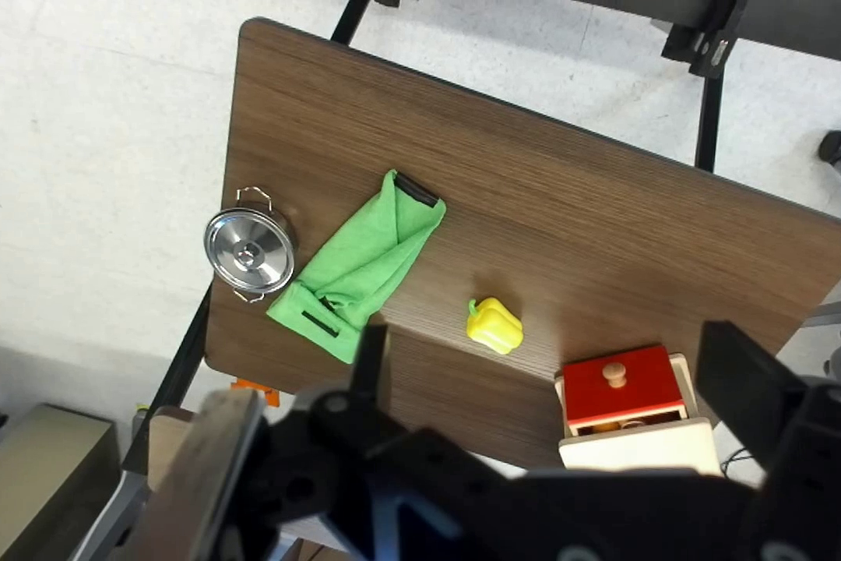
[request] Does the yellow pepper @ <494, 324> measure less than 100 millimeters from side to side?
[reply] Yes
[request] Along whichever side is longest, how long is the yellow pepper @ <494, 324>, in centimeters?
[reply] Approximately 6.9 centimeters
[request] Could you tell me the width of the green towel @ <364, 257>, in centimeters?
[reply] Approximately 9.0 centimeters
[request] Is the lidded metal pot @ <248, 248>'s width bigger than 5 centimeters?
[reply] Yes
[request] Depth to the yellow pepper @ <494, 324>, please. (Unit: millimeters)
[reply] Approximately 621 millimeters
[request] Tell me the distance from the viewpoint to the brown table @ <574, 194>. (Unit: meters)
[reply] Approximately 0.562 meters
